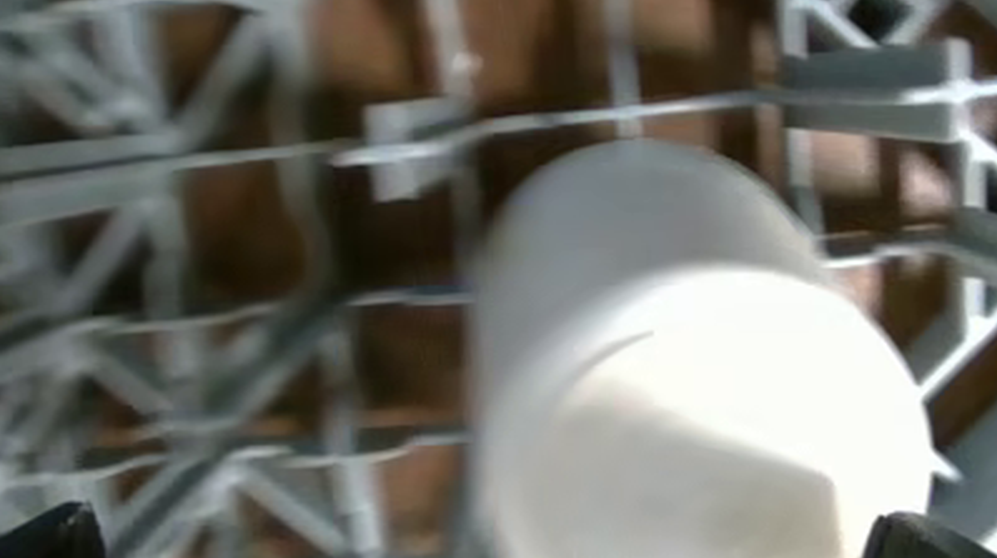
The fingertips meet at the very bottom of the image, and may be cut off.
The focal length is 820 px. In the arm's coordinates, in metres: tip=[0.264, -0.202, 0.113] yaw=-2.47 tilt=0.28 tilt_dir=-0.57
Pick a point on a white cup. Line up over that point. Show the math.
White cup: pixel (697, 429)
Spot straight below the gripper: (529, 315)
Gap right in the picture ≈ 0.027 m
Gap up in the picture ≈ 0.008 m, after correcting for the viewing angle (in raw pixels, the point is below the landing spot)
Picture right, in the arm's axes = (cos(yaw), sin(yaw)) = (cos(-2.47), sin(-2.47)) = (-0.783, -0.622)
Picture up, in the arm's axes = (-sin(yaw), cos(yaw)) = (0.622, -0.783)
Move = gap right × picture right + gap up × picture up = 0.027 × (-0.783, -0.622) + 0.008 × (0.622, -0.783) = (-0.016, -0.023) m
Target = tip + move = (0.264, -0.202) + (-0.016, -0.023) = (0.248, -0.225) m
Length of the move = √((-0.016)² + (-0.023)²) = 0.028 m
Lined up before the move (within 0.02 m)? 0.028 ≥ 0.02, so no
